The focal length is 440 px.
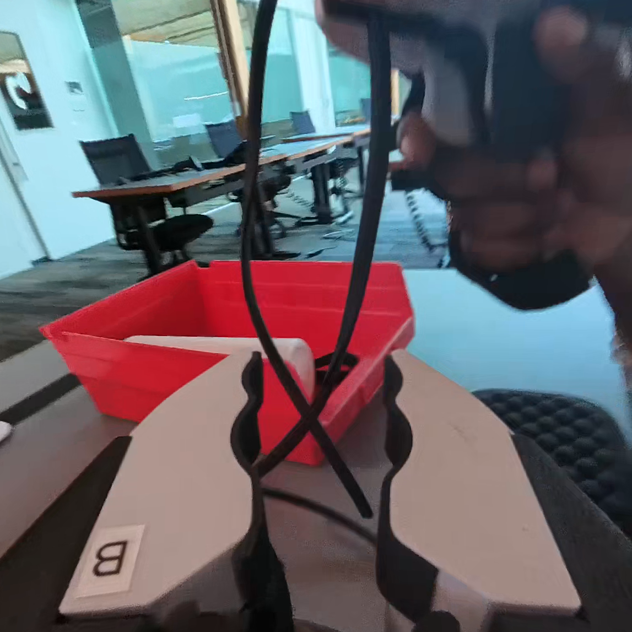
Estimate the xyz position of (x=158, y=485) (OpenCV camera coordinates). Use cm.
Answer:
(-2.9, 3.1, 7.8)

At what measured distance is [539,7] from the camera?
5.27 inches

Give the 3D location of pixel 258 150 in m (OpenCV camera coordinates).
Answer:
(-0.030, -0.082, 0.247)

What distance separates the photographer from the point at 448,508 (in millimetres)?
71

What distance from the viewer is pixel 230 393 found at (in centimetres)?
10.4

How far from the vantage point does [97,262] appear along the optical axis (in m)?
4.555

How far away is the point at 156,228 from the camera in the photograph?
3.067 metres

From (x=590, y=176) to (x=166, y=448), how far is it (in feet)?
0.586

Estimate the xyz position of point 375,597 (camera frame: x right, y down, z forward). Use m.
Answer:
(0.033, 0.160, 0.226)

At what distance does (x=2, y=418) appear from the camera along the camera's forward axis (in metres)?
0.483

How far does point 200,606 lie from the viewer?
0.195ft

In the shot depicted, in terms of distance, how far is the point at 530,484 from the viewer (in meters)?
0.076

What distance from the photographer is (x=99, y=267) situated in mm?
4324
